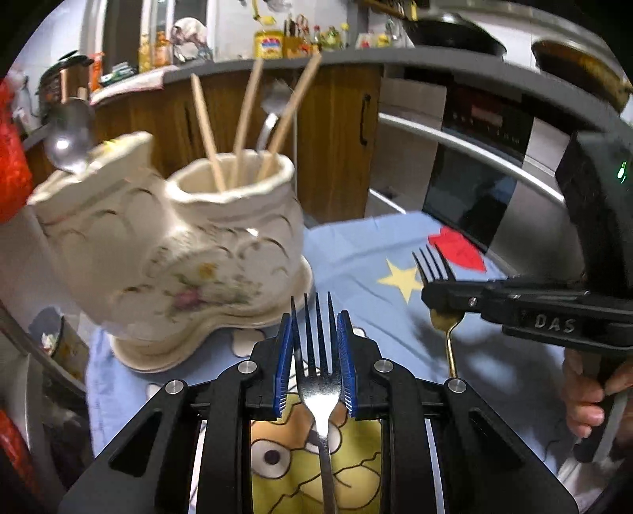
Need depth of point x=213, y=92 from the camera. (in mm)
Approximately 672 millimeters.
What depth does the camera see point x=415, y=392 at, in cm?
That's 6.3 centimeters.
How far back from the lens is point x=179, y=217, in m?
It's 0.116 meters away.
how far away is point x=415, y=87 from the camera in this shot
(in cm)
Maybe 41.3 centimeters.
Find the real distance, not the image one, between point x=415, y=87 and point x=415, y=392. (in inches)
Roughly 23.2 inches in a straight line.
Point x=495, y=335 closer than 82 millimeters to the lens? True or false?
False.
